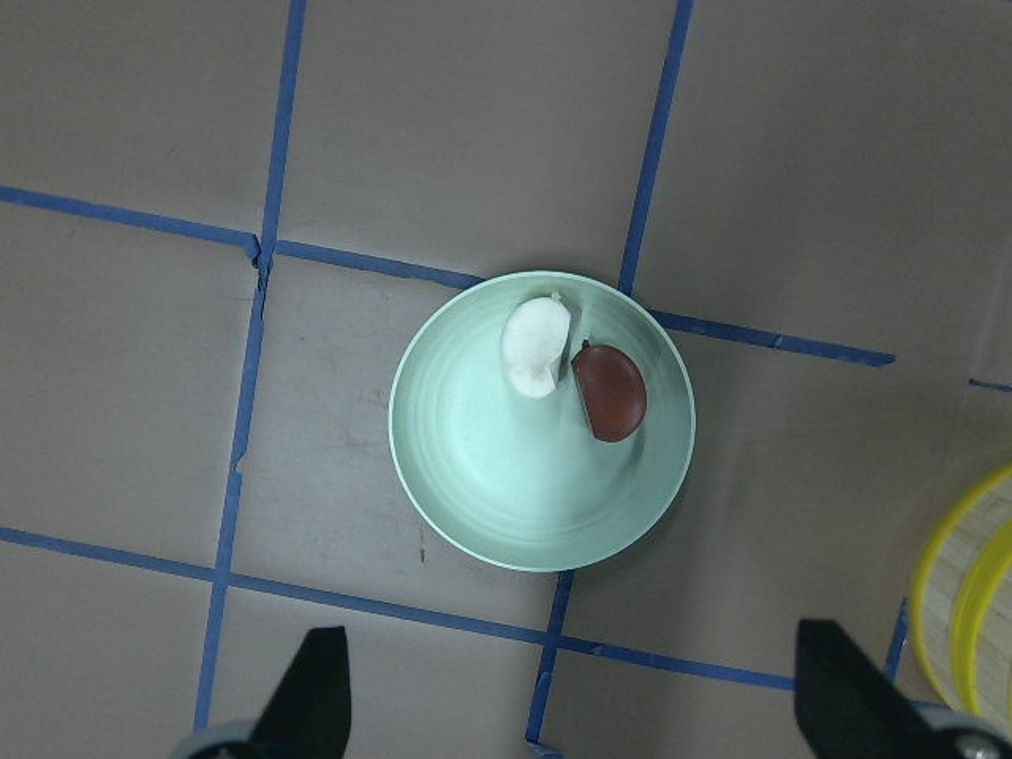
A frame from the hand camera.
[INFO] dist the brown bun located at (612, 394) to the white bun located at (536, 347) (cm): 5.6
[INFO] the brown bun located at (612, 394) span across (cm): 4.0
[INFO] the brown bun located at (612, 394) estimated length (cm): 6.1
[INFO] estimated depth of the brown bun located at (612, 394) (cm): 45.9
